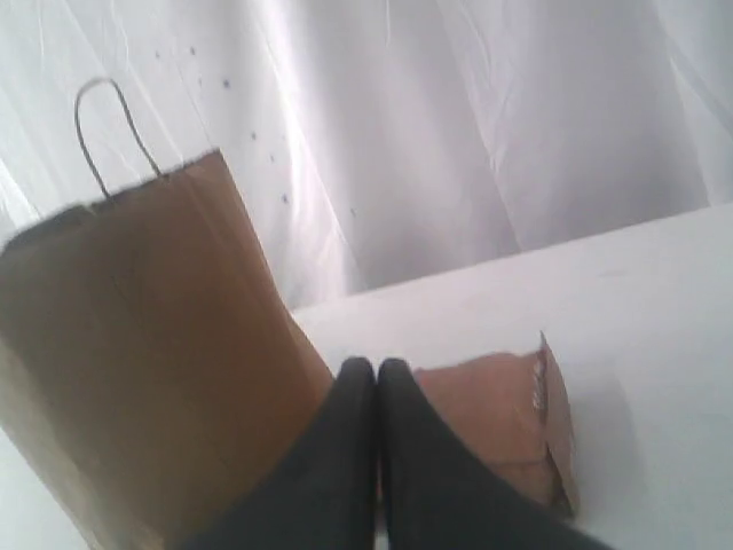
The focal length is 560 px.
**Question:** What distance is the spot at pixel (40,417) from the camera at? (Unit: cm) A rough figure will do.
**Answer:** The range from the camera to the spot at pixel (40,417) is 37 cm.

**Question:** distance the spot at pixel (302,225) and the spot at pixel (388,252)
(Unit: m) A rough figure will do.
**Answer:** Taking depth into account, the spot at pixel (302,225) and the spot at pixel (388,252) are 0.14 m apart.

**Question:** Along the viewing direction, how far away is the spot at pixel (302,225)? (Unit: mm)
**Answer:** The depth of the spot at pixel (302,225) is 872 mm.

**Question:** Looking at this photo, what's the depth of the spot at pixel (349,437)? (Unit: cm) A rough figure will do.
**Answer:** From the lens, the spot at pixel (349,437) is about 8 cm away.

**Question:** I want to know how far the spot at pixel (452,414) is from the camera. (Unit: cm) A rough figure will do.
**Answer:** The spot at pixel (452,414) has a depth from the camera of 40 cm.

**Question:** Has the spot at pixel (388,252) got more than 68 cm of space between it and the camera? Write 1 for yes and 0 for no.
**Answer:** 1

